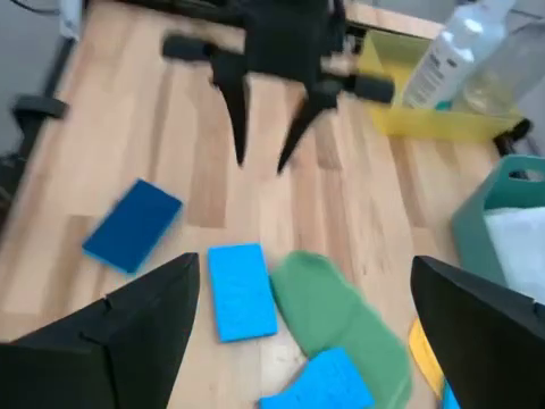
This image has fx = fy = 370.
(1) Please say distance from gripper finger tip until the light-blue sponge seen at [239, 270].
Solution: Estimated at 31.4 cm.
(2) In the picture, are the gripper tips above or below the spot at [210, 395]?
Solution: The gripper tips appear above the spot at [210, 395] in the picture.
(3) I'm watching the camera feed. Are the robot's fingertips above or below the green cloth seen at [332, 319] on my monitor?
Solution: The robot's fingertips appear above the green cloth seen at [332, 319] in the picture.
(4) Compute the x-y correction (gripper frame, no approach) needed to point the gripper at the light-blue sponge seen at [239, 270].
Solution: It's 4.9 cm to the left and 15.7 cm down in the gripper's frame.
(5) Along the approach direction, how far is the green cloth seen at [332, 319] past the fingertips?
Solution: 25.8 cm from the fingertips.
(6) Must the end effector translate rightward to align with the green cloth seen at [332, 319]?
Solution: Yes
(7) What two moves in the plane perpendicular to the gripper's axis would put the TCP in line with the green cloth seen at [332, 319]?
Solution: To line the gripper up with the green cloth seen at [332, 319] in its own frame, it should move 5.7 cm to the right and 21.7 cm down.
